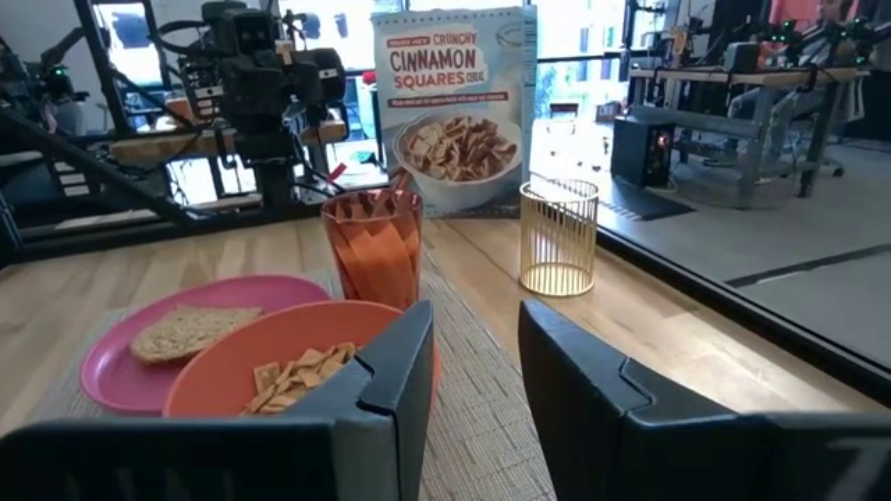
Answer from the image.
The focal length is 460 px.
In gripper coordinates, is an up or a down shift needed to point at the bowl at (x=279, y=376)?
down

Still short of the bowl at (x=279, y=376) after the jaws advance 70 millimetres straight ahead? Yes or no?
yes

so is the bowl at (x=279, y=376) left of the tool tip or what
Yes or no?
yes

